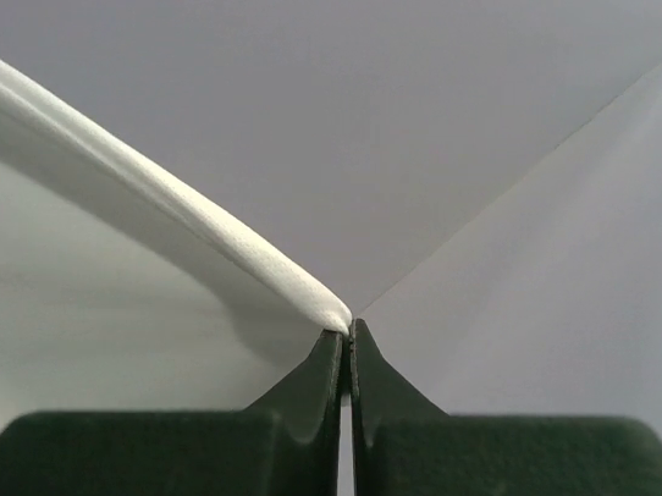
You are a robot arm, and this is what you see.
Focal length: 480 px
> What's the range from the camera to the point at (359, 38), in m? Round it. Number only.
0.57
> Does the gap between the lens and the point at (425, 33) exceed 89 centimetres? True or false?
False.
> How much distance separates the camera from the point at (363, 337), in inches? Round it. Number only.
5
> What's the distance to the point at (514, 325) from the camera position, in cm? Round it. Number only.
57
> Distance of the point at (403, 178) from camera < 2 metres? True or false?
True.
